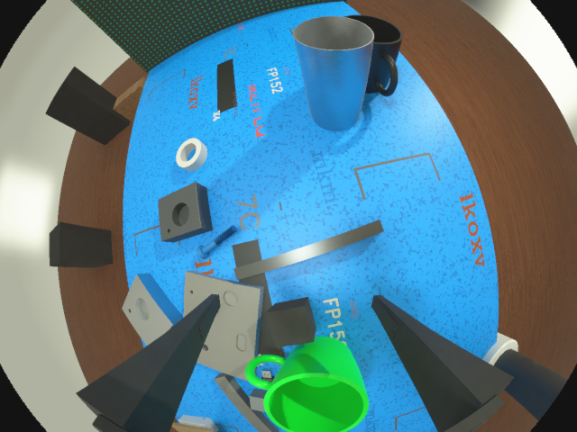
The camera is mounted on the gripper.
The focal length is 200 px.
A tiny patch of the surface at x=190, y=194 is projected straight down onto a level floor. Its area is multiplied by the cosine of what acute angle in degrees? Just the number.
0

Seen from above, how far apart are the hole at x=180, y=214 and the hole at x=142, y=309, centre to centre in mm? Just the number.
172

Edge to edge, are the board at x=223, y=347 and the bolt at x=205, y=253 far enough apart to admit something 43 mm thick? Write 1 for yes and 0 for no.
0

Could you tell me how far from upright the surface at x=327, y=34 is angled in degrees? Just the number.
0

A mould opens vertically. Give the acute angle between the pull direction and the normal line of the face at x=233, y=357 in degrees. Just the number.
0

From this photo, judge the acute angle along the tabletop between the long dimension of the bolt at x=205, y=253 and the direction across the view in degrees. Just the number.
33

